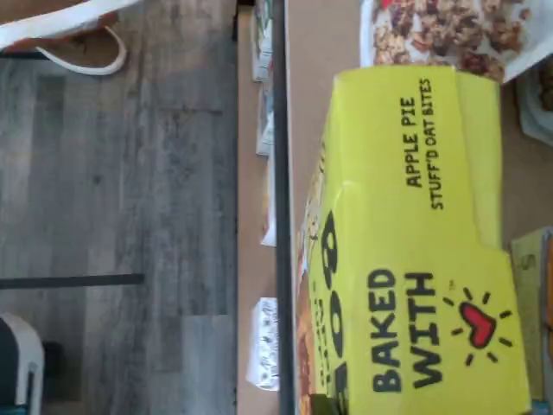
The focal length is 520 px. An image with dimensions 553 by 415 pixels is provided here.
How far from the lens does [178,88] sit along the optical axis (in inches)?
43.73

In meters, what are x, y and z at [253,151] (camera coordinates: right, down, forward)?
(-0.059, -0.127, 1.013)

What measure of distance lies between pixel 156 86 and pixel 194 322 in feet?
1.645

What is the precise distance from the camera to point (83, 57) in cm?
106.0

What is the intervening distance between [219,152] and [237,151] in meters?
0.038

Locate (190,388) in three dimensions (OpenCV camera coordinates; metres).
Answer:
(-0.170, 0.311, 0.951)

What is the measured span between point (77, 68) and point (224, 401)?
2.352ft

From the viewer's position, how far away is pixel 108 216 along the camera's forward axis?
1.016 m

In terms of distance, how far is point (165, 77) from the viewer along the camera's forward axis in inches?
43.84

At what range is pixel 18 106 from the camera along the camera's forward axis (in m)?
1.053

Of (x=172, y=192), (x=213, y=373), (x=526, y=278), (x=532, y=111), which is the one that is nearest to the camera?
(x=526, y=278)

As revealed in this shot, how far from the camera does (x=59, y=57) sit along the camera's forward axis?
1.050m

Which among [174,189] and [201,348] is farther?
[174,189]

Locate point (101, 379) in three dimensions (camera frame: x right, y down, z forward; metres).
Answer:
(-0.325, 0.290, 0.935)

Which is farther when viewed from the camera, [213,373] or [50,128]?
[50,128]

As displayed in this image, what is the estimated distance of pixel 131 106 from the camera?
1.085 meters

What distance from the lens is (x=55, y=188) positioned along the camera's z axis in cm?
101.7

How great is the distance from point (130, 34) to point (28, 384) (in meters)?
0.770

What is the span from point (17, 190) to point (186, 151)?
32.7 centimetres

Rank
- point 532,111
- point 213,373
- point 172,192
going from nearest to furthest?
1. point 532,111
2. point 213,373
3. point 172,192

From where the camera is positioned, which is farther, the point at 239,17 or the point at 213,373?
the point at 239,17

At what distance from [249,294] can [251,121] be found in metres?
0.340

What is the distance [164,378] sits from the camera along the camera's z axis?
950mm
